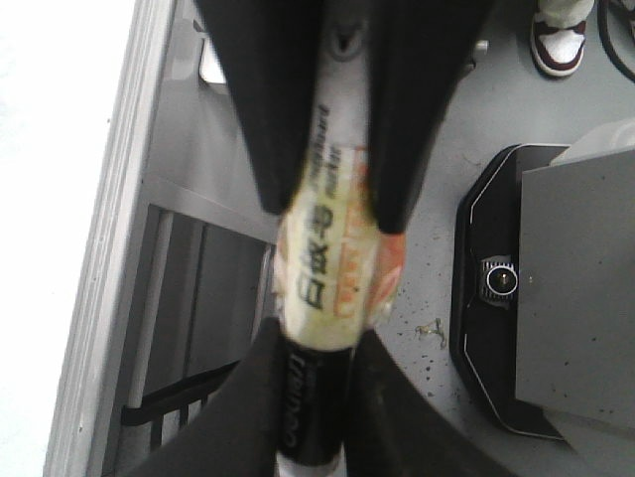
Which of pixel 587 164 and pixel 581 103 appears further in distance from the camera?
pixel 581 103

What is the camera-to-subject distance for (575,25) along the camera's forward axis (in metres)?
1.01

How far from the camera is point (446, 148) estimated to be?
3.544 feet

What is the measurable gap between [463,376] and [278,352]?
94.7cm

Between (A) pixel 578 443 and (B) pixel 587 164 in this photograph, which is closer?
(B) pixel 587 164

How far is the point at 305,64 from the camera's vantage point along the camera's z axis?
0.07 m

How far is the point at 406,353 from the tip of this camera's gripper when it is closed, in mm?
950

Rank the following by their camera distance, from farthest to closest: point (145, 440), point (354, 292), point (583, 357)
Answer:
point (583, 357) > point (145, 440) > point (354, 292)

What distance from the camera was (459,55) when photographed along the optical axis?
0.207ft

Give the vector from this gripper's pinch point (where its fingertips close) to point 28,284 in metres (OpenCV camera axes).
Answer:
(-0.130, -0.003, 0.105)

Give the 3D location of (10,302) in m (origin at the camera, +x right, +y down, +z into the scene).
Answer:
(-0.135, 0.037, 0.217)

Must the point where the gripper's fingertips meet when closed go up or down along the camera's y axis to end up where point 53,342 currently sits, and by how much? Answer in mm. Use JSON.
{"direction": "down", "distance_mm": 24}

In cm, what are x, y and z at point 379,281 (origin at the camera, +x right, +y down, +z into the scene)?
(1.3, 1.3, 10.2)

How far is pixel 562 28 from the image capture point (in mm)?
1017

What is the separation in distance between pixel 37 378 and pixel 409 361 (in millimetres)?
879

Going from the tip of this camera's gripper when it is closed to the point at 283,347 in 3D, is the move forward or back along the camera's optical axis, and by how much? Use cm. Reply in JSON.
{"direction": "back", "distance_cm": 1.9}

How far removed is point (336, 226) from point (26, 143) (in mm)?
193

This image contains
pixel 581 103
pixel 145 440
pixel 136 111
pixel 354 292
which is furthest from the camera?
pixel 581 103

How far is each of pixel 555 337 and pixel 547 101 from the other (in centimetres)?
58.2

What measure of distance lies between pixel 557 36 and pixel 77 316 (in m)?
1.09

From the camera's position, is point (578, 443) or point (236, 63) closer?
point (236, 63)

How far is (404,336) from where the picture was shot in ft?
3.35

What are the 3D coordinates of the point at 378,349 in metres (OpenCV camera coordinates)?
(0.012, 0.026, 0.098)

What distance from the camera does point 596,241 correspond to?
0.62 metres

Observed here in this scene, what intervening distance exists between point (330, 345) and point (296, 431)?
0.068ft

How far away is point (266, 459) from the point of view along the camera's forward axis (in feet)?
0.21

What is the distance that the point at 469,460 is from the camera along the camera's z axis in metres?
0.07
